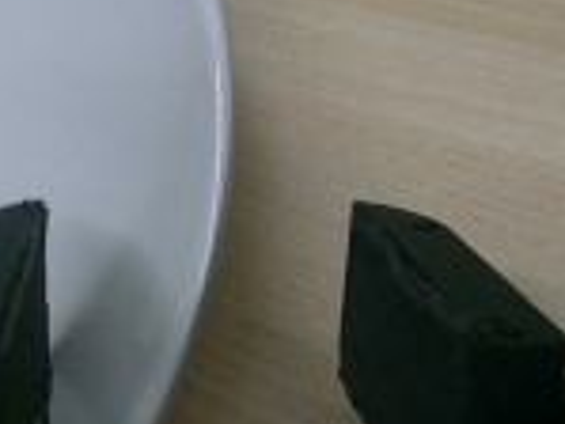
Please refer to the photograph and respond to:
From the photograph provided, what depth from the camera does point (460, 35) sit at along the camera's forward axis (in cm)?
14.7

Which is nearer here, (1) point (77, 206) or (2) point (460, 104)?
(1) point (77, 206)

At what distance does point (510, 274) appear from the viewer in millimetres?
128

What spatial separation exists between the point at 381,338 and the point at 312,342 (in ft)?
0.137

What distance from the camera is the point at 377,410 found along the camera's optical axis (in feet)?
0.288

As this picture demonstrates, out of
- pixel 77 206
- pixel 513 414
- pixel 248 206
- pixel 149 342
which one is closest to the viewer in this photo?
pixel 513 414

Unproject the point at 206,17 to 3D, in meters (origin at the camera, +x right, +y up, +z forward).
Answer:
(-0.010, 0.026, 0.110)

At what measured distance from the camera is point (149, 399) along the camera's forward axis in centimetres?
9.2

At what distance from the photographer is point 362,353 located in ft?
0.296

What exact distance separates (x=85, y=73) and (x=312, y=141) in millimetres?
40

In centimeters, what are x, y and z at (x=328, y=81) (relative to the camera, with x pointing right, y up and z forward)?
(0.7, 2.3, 14.8)

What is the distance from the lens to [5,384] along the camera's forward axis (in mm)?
66

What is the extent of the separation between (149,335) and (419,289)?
1.38 inches

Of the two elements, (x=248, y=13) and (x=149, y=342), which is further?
(x=248, y=13)

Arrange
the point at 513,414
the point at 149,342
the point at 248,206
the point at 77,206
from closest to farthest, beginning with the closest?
1. the point at 513,414
2. the point at 149,342
3. the point at 77,206
4. the point at 248,206

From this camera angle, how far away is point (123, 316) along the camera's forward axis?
0.338 ft

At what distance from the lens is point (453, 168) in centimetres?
13.7

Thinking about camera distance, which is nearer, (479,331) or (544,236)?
(479,331)

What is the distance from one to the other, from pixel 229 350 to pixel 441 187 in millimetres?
42

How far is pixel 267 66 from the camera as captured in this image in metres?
0.151

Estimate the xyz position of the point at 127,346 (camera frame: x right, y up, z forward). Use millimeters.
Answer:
(-19, -17, 101)

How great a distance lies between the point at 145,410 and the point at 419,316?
0.108 feet

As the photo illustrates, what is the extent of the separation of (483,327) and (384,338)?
1.4 centimetres
